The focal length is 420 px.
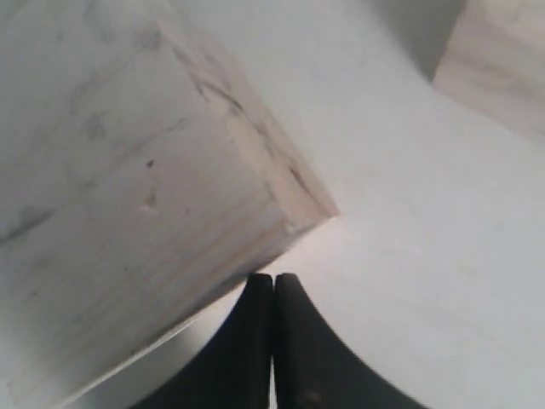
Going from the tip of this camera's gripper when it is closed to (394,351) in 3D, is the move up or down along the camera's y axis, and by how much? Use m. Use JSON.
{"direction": "down", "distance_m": 0.026}

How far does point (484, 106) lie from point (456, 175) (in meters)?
0.024

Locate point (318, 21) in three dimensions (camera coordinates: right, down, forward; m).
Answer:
(0.018, -0.062, 0.159)

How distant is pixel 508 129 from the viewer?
141 millimetres

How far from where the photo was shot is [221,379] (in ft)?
0.224

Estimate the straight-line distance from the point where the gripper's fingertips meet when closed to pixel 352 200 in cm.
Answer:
5.3

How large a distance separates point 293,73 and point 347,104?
2.4cm

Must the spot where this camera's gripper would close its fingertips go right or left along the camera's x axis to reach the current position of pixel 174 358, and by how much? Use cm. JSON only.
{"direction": "left", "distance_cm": 3.9}

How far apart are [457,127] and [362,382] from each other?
0.105 metres

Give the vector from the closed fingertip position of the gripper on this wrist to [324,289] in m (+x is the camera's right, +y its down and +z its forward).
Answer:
(0.020, 0.006, 0.037)

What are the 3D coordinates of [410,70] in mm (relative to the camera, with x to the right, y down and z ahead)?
(49, -42, 150)

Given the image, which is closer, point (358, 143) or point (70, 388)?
point (70, 388)

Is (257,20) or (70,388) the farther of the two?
(257,20)

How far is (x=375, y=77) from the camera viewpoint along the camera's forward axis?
0.153m

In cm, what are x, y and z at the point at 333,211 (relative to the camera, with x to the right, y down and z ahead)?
(2.3, 0.9, 15.6)

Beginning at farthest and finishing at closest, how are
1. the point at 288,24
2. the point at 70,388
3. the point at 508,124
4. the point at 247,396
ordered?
the point at 288,24 → the point at 508,124 → the point at 70,388 → the point at 247,396

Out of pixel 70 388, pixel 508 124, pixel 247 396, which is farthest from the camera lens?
pixel 508 124

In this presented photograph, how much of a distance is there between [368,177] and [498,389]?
82 mm

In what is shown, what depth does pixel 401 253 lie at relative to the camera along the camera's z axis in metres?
0.150

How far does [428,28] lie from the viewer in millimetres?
148

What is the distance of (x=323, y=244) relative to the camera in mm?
158

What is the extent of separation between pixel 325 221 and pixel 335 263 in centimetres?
1.8

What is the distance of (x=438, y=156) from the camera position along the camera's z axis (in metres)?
0.147

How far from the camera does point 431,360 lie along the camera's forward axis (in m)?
0.147

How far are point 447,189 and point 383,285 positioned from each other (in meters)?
0.040

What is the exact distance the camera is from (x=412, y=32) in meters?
0.150
